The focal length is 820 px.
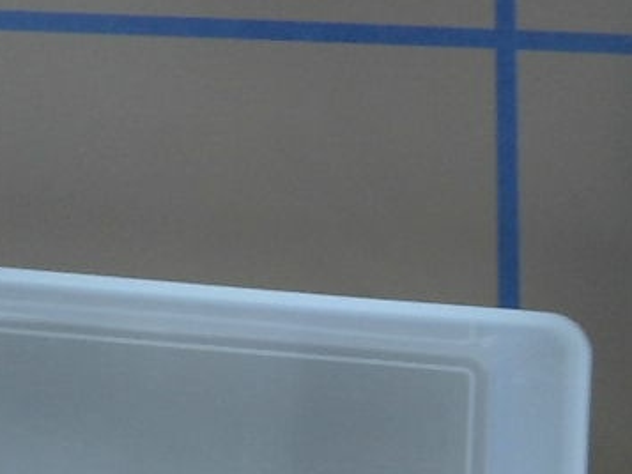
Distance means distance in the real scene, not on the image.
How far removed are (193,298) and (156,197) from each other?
122 millimetres

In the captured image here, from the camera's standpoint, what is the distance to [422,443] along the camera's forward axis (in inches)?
14.33

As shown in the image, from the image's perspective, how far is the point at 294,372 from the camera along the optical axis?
0.368m

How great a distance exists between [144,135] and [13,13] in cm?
8.6

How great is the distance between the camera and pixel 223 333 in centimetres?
37.0

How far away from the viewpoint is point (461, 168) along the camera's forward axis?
1.282 ft

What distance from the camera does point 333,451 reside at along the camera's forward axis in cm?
36.2

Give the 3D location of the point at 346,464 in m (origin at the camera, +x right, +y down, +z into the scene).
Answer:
(0.013, 0.102, 0.361)

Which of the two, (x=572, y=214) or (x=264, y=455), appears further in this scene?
(x=572, y=214)

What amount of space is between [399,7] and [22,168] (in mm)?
193

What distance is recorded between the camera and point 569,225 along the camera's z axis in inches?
15.26

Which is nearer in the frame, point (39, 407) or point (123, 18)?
point (39, 407)

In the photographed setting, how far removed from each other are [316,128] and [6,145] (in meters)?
0.145

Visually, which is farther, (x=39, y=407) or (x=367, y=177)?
(x=367, y=177)

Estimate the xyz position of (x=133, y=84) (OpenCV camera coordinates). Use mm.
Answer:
(-86, -72, 393)

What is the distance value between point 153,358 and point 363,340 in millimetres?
96

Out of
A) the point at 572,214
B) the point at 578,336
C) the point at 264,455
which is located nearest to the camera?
the point at 578,336

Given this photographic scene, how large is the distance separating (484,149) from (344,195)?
0.227 ft

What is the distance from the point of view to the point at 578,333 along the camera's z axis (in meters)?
0.273

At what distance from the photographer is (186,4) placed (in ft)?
1.317

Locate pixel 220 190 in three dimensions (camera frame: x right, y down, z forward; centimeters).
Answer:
(-4.5, -2.2, 38.6)

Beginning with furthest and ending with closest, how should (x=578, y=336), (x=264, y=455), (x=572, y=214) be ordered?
(x=572, y=214)
(x=264, y=455)
(x=578, y=336)

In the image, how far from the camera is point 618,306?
0.381m
